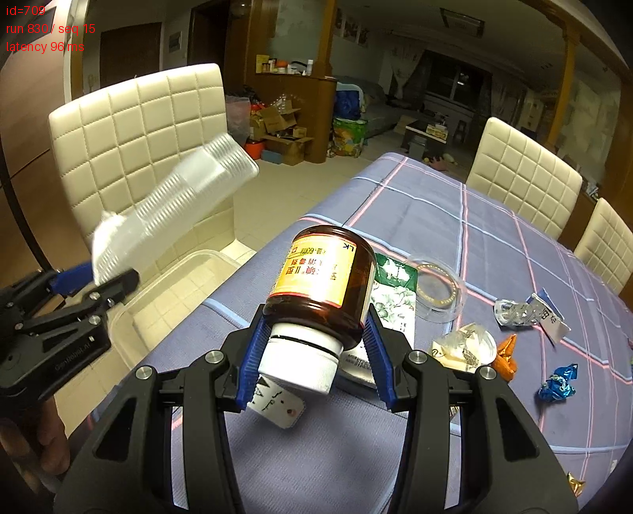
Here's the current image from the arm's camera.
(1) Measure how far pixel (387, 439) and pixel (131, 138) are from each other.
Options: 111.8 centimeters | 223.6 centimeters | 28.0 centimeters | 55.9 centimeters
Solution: 55.9 centimeters
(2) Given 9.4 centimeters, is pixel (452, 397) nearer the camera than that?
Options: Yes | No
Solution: Yes
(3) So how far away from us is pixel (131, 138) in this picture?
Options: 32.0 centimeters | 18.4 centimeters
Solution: 32.0 centimeters
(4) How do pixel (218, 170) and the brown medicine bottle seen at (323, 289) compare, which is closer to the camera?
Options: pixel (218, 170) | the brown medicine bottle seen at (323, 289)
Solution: the brown medicine bottle seen at (323, 289)
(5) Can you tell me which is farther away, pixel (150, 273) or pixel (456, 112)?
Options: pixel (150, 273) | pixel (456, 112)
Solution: pixel (456, 112)
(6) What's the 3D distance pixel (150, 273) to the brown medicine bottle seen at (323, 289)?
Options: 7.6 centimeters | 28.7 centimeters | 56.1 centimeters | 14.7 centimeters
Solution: 56.1 centimeters
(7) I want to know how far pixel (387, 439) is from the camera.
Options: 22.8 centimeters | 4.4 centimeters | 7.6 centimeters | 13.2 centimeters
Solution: 13.2 centimeters
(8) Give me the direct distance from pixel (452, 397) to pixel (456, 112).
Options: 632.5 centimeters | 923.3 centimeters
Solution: 632.5 centimeters
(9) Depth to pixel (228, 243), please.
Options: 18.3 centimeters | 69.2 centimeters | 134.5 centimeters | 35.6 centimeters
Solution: 69.2 centimeters
